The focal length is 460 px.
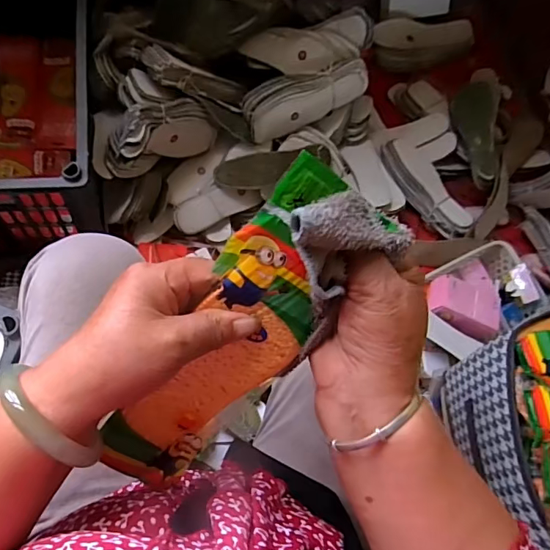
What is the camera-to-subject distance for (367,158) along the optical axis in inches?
41.18

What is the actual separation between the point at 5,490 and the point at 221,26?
39.00 inches

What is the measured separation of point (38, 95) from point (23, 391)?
0.86 meters

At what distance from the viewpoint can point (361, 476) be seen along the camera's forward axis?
279 mm

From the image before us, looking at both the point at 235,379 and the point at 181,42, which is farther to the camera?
the point at 181,42

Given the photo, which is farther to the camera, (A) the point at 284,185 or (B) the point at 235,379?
(B) the point at 235,379

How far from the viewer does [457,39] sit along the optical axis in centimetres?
125.7

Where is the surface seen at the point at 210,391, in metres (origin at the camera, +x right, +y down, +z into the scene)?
(-0.042, 0.076, 0.292)

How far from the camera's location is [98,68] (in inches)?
31.03

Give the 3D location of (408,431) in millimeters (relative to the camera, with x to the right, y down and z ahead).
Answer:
(74, 90, 265)

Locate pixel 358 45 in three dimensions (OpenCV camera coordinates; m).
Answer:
(0.145, -0.420, 1.003)

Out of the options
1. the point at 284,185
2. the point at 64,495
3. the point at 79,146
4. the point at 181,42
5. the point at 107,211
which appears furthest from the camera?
the point at 181,42

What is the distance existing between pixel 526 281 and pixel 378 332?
0.77m

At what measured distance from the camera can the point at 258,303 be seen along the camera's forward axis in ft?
0.91

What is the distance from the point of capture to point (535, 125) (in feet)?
3.92

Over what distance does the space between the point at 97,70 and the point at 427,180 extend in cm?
66.8

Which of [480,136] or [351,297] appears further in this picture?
[480,136]

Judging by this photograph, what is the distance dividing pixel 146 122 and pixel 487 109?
0.70 m

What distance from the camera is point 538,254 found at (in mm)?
1035

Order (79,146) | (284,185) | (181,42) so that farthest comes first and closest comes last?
(181,42) → (79,146) → (284,185)

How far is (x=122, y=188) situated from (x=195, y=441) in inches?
26.12

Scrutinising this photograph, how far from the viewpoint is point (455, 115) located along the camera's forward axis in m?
1.11

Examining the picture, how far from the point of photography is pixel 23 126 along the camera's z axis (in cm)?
88.4
